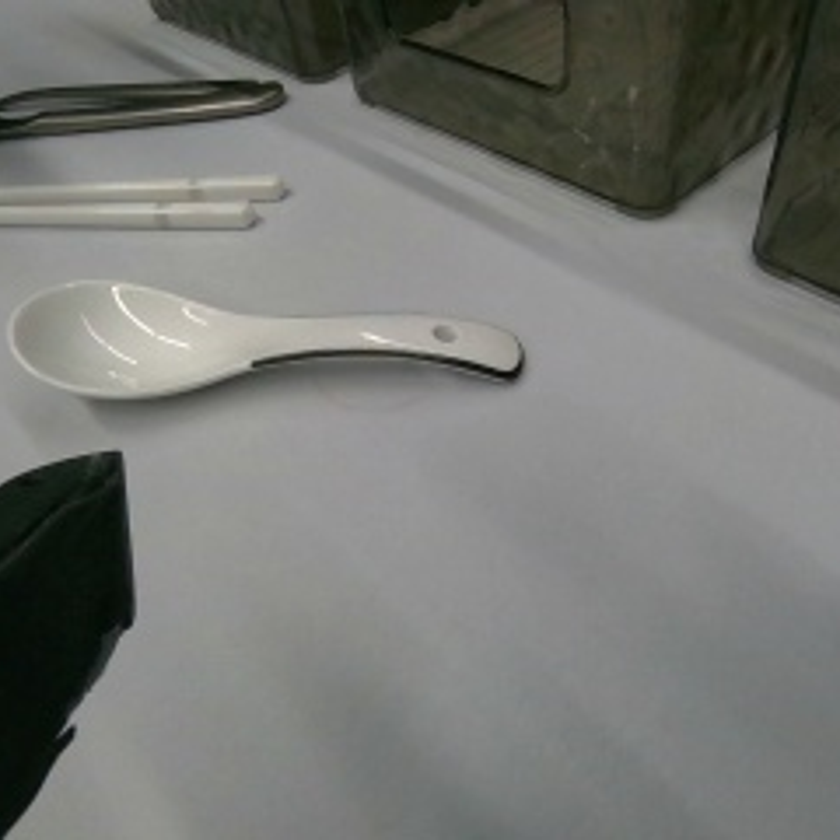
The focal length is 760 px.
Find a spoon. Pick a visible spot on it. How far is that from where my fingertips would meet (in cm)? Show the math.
Where the fingertips would meet: pixel (475, 464), depth ≈ 11.2 cm
Spoon: pixel (110, 341), depth ≈ 21.0 cm
Forward = object depth - fingertip depth = 21.0 - 11.2 = 9.8 cm
Right of the fingertips ≈ -9.3 cm
Down from the fingertips ≈ -2.8 cm
Distance = sqrt(forward^2 + right^2 + down^2) = sqrt(9.8^2 + (-9.3)^2 + (-2.8)^2) = 13.8 cm
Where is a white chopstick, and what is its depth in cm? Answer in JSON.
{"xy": [208, 215], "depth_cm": 25.8}
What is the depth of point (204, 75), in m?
0.345
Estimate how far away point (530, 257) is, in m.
0.223
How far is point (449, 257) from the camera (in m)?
0.229
